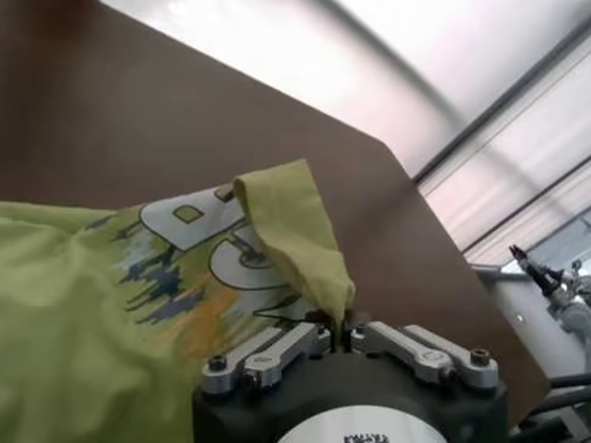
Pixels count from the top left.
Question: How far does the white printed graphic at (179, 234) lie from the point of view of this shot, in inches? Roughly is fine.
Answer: 11 in

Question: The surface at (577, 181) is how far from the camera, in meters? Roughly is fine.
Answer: 2.27 m

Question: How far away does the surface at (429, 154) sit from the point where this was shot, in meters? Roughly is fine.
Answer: 1.44 m

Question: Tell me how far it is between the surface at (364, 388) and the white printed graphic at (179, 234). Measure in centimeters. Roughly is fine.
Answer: 19 cm

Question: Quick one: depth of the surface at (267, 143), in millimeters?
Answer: 521 mm

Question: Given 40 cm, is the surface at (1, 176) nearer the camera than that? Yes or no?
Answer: yes

